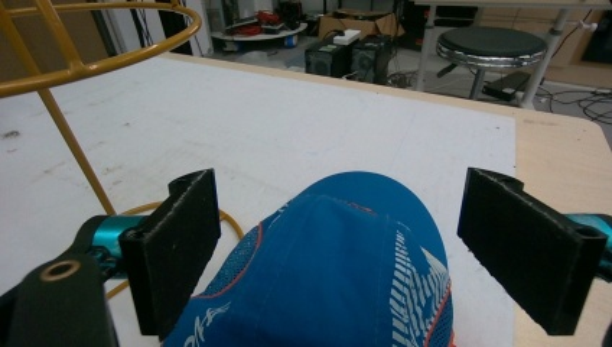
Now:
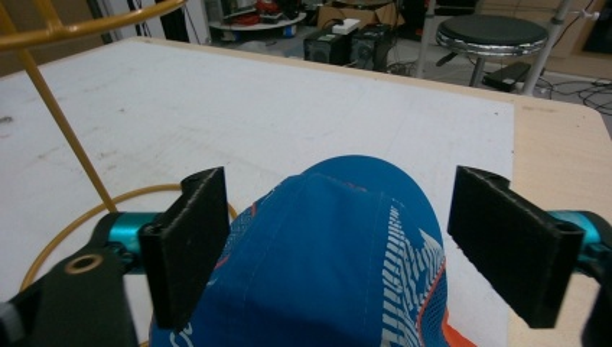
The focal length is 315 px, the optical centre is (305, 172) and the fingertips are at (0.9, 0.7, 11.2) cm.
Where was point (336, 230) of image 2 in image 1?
[344, 256]
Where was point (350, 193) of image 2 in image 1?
[356, 217]
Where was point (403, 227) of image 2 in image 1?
[409, 253]
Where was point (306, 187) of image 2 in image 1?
[313, 211]
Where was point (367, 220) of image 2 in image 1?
[374, 246]
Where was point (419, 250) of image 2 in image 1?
[425, 277]
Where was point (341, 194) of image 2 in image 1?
[348, 219]
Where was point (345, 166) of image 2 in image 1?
[349, 183]
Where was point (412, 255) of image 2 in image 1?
[418, 282]
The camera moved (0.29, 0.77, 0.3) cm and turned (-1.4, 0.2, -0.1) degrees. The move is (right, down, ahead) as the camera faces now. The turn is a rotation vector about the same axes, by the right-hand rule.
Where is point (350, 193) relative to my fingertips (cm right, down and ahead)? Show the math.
In image 1: (356, 217)
Lens distortion: small
With the camera's turn undone = (356, 217) rotated by (1.4, -0.2, 0.1) degrees = (355, 209)
Shift in y = 209 - 193 = 16 px
Pixels from centre = 209 - 172 = 37 px
Depth = (focal length * move down - pixels from centre * move ahead) / shift = (315 * 0.77 - 37 * 0.3) / 16 = (242.55 - 11.1) / 16 = 231.45 / 16 = 14.5 cm
Right of the camera = (x - centre x) * depth / focal length = (350 - 305) * 14.5 / 315 = 2.1 cm
Down from the camera = (y - centre y) * depth / focal length = (193 - 172) * 14.5 / 315 = 1.0 cm
From the fingertips = (right, down, depth) - fingertips = (2.1, 1.0, 14.5) - (0.9, 0.7, 11.2) = (1.2, 0.3, 3.3) cm
If I closed now, would that point be between the fingertips? no
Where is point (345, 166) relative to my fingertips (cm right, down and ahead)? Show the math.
In image 1: (349, 183)
Lens distortion: small
With the camera's turn undone = (349, 183) rotated by (1.4, -0.2, 0.1) degrees = (348, 175)
Shift in y = 175 - 166 = 9 px, too small to triangulate
Depth ≈ 28.2 cm
Right of the camera = (x - centre x) * depth / focal length = (345 - 305) * 28.2 / 315 = 3.6 cm
Down from the camera = (y - centre y) * depth / focal length = (166 - 172) * 28.2 / 315 = -0.5 cm
From the fingertips = (right, down, depth) - fingertips = (3.6, -0.5, 28.2) - (0.9, 0.7, 11.2) = (2.7, -1.2, 17.0) cm
If I closed now, would that point be between the fingertips? no
